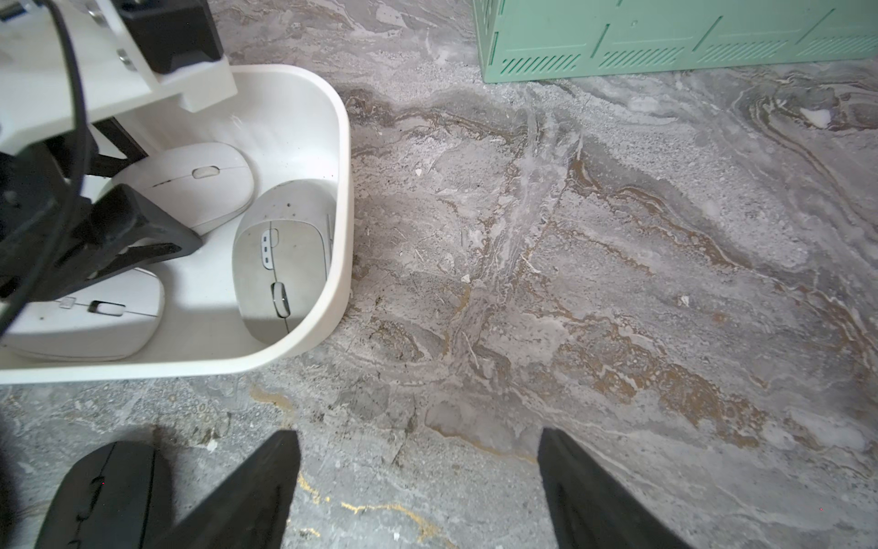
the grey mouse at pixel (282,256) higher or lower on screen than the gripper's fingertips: higher
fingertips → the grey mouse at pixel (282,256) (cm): 12.7
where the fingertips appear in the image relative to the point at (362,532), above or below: above
